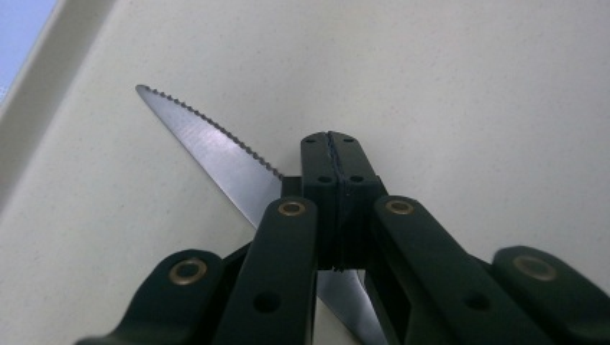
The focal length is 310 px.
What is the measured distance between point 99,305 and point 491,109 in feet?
0.54

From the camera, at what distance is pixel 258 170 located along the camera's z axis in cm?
10.5

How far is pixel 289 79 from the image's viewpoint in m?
0.12

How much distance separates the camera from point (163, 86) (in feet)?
0.41

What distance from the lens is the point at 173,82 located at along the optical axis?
126mm

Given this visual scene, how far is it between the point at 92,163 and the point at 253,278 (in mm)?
101

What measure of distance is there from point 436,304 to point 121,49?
14.4 centimetres

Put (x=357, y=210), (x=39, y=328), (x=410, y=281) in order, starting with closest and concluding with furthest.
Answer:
1. (x=410, y=281)
2. (x=357, y=210)
3. (x=39, y=328)

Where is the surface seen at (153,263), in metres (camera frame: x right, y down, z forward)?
(-0.057, 0.034, 0.117)

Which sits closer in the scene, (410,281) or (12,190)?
(410,281)

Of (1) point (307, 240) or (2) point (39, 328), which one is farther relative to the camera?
(2) point (39, 328)

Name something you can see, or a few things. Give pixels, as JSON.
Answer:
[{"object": "serrated blade", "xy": [209, 147]}]

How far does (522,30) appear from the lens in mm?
124

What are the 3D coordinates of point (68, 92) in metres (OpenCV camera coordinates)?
(-0.096, -0.032, 0.125)

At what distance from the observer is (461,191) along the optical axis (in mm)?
117

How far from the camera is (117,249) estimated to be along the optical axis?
0.384 feet

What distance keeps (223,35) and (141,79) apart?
3.8 centimetres

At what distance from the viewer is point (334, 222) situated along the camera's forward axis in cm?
8.6
